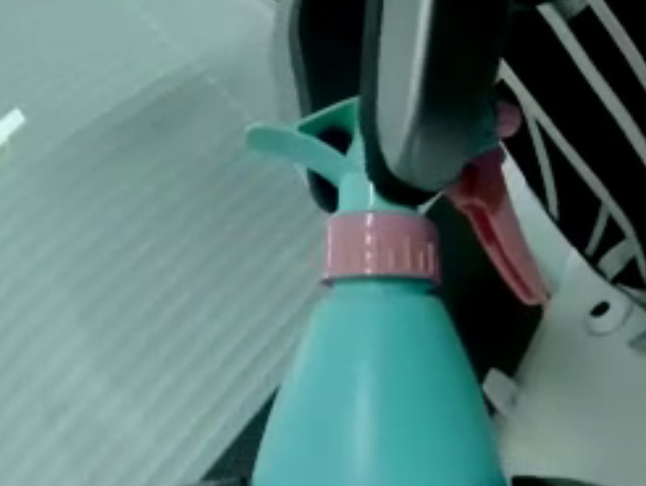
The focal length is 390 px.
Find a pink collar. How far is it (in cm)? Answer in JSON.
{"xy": [384, 250], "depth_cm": 8.6}
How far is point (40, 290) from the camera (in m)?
0.321
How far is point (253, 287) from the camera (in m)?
0.428
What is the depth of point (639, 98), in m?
0.272
